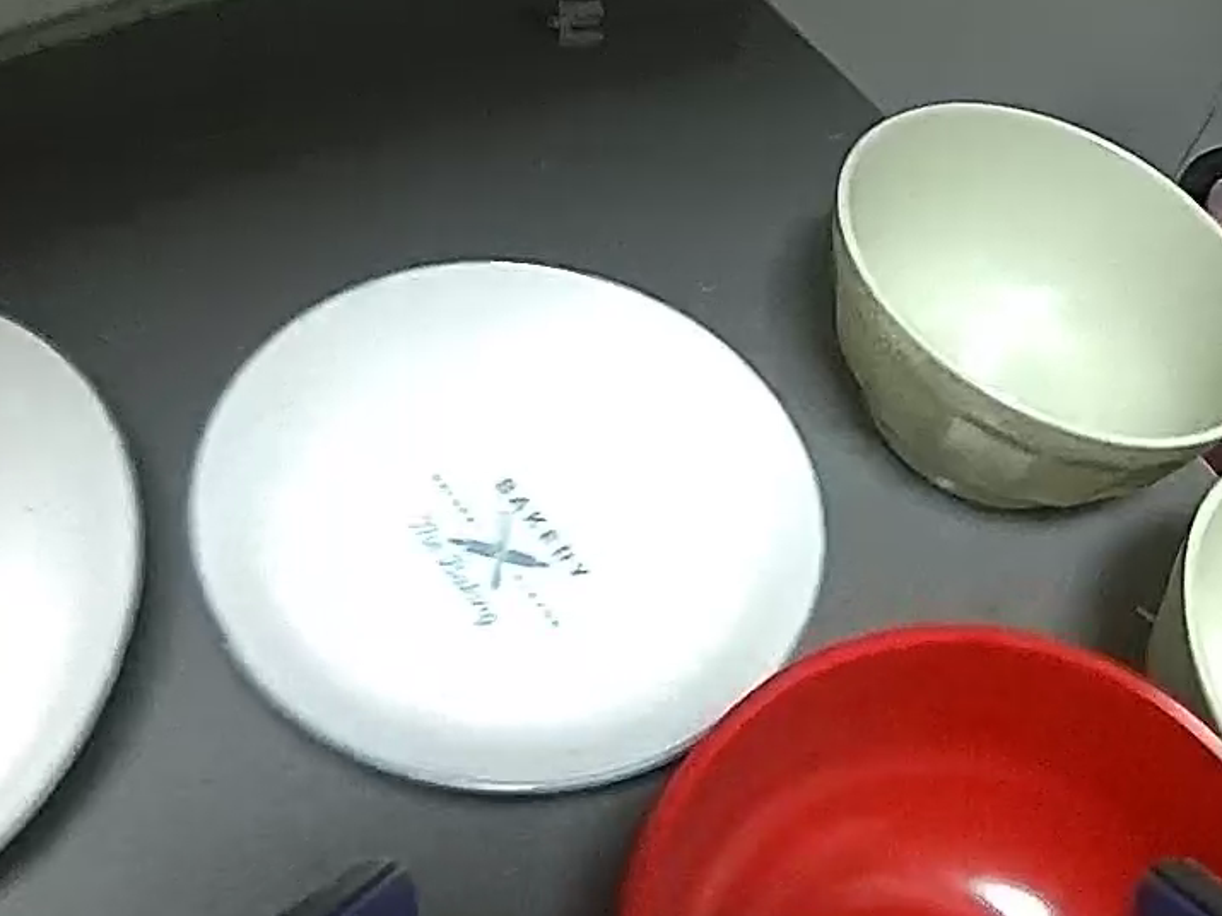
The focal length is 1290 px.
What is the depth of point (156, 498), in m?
0.332
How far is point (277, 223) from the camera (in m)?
0.399
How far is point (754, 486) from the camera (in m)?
0.363
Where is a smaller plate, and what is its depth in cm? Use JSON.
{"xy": [501, 523], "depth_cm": 35.5}
